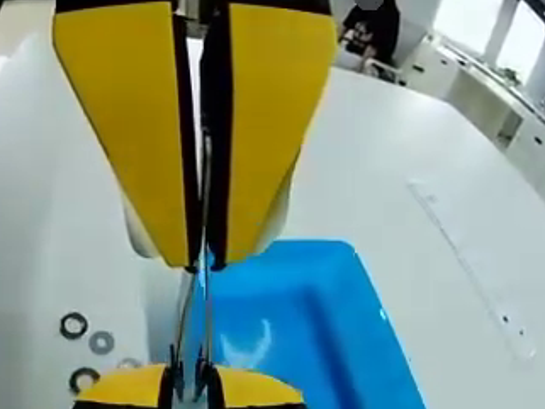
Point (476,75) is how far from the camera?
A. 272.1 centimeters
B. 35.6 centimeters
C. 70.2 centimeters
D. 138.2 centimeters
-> A
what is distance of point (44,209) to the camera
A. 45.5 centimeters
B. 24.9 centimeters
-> B
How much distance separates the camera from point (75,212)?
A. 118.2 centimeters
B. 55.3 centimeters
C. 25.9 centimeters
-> C
